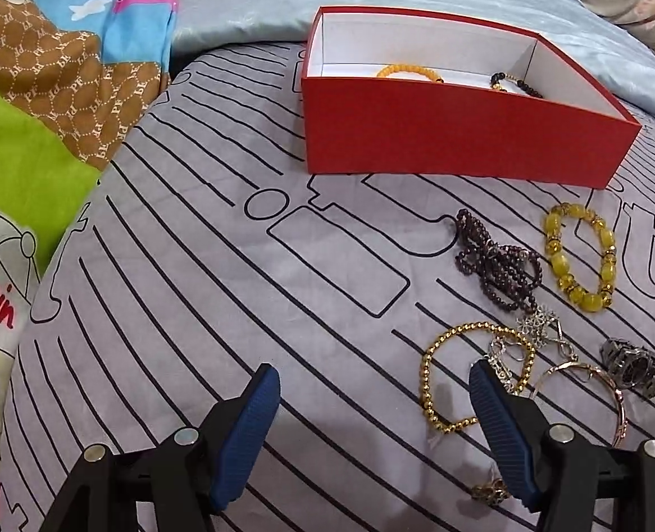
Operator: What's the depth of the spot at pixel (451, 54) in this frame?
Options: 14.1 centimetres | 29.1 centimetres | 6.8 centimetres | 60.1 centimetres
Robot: 29.1 centimetres
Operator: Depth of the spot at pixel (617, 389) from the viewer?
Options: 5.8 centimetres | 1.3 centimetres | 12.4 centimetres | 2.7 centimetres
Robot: 12.4 centimetres
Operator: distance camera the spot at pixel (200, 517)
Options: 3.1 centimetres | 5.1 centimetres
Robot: 5.1 centimetres
